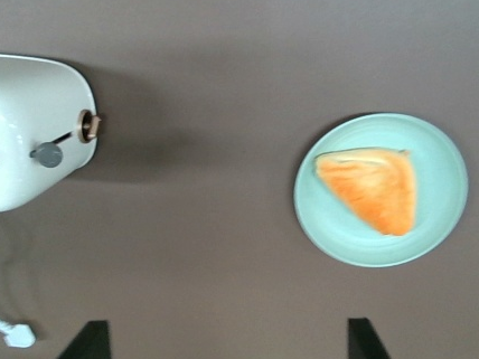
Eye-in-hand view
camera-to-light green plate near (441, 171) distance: 51.1 cm
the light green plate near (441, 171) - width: 20.4 cm
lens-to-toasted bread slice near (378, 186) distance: 48.6 cm
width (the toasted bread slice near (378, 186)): 9.8 cm
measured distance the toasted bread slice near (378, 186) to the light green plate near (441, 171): 8.7 cm
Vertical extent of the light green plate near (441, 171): 1.8 cm
